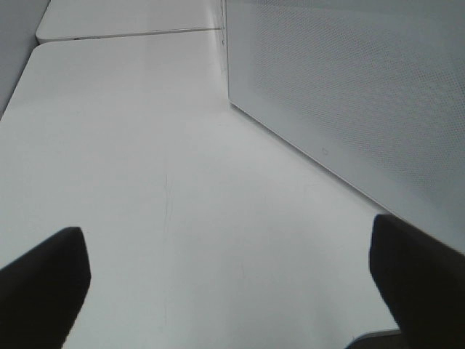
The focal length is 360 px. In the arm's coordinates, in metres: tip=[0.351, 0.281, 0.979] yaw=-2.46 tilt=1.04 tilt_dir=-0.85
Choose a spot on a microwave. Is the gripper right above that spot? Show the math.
Microwave: at (356, 80)
Going straight down, the gripper lands: below the image
Offset right in the image ≈ 0.115 m
Offset up in the image ≈ 0.225 m
Image right, in the arm's axes = (cos(yaw), sin(yaw)) = (cos(-2.46), sin(-2.46)) = (-0.777, -0.630)
Image up, in the arm's axes = (-sin(yaw), cos(yaw)) = (0.630, -0.777)
Move = offset right × image right + offset up × image up = 0.115 × (-0.777, -0.630) + 0.225 × (0.630, -0.777) = (0.052, -0.247) m
Target = tip + move = (0.351, 0.281) + (0.052, -0.247) = (0.403, 0.034) m
Distance to move = √(0.052² + (-0.247)²) = 0.252 m
Lined up (within 0.02 m)? 0.252 ≥ 0.02, so no
